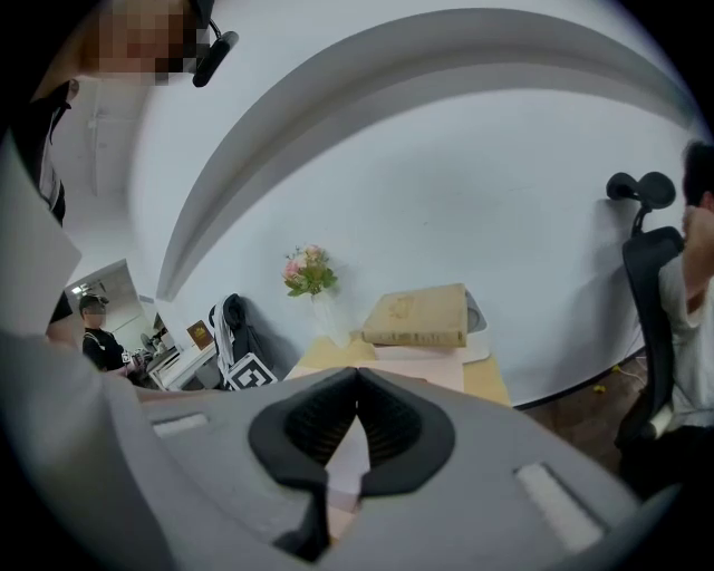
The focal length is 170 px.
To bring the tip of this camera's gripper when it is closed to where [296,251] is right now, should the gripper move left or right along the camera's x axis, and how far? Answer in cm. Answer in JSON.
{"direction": "left", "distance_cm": 21.6}

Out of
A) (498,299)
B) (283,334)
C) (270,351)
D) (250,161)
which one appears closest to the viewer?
(498,299)

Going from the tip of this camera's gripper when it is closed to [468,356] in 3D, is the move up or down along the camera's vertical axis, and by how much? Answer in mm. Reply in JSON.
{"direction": "down", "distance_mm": 99}

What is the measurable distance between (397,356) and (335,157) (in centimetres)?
55.5

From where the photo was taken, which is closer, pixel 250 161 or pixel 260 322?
pixel 250 161

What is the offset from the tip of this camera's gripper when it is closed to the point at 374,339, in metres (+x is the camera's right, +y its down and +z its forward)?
(0.043, 0.071, 0.259)

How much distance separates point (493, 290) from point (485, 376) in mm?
266

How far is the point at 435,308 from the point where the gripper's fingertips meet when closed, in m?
0.285

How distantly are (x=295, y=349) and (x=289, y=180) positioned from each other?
2.543 feet

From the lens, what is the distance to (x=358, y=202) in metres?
0.453

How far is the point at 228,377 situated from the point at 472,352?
1.512 feet

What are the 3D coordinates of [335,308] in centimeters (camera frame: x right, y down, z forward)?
(-7.5, 7.9, 54.7)

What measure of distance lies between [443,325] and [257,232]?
2.334 feet

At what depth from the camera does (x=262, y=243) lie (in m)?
0.621

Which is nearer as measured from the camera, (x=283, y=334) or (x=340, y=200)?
(x=340, y=200)

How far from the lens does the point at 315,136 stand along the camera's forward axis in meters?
0.407

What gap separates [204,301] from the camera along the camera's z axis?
1.041 metres

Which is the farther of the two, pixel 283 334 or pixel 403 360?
pixel 283 334

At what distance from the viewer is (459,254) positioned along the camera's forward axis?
1.379 feet

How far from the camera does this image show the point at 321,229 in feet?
1.702

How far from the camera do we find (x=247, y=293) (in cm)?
78.0

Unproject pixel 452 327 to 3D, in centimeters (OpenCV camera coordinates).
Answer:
(16.7, 7.6, 27.1)

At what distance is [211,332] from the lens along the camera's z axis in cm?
123.5

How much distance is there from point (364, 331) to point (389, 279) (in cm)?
20.1

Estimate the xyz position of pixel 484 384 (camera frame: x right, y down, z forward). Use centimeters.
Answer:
(25.0, 19.7, 25.8)

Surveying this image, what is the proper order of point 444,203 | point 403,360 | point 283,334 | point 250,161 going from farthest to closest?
point 283,334 → point 250,161 → point 444,203 → point 403,360

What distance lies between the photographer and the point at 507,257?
0.376 m
